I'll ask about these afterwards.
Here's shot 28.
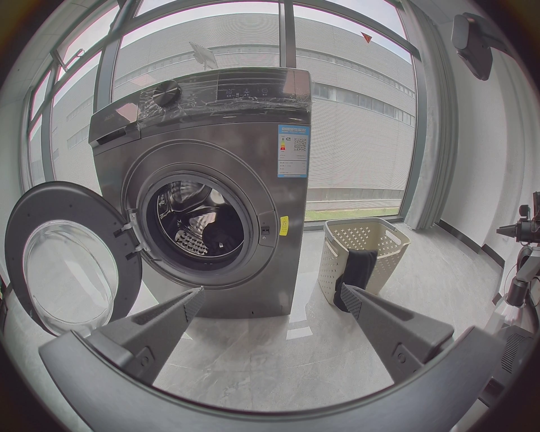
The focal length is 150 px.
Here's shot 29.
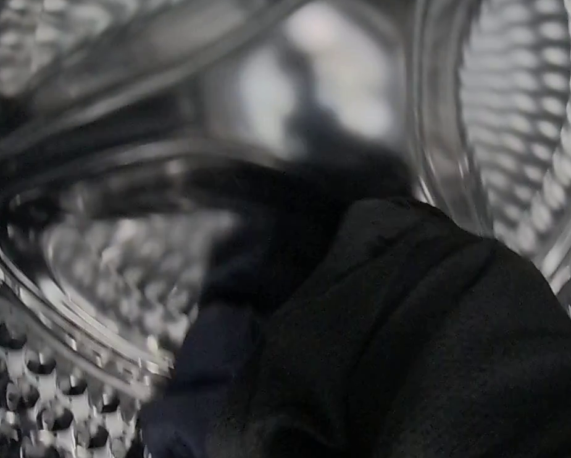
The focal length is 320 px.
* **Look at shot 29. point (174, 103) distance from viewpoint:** 160 mm.
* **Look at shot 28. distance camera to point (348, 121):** 951 mm.
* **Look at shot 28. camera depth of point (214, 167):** 294 mm.
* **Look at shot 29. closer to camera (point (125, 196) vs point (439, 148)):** Point (439, 148).
